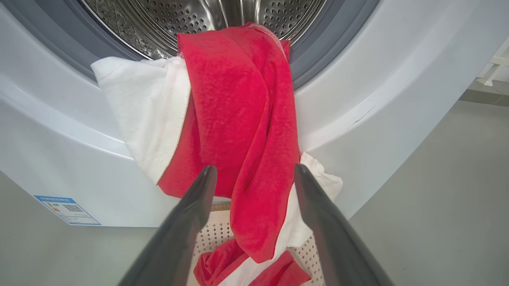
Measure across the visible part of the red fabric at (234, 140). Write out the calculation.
Physical size ~ 12.0 cm
Edge pixels: (181, 133), (298, 149)
Size in pixels = sqrt((298 - 181)**2 + (149 - 133)**2) = 118 px
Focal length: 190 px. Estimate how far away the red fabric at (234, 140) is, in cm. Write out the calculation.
Distance = focal length * physical size / size in pixels = 190 * 12.0 / 118 = 19.3 cm
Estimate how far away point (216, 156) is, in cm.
20.9
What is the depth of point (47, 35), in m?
0.160
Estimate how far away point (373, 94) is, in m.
0.205
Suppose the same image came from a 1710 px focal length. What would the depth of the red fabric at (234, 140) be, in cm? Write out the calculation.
Distance = focal length * physical size / size in pixels = 1710 * 12.0 / 118 = 173.9 cm
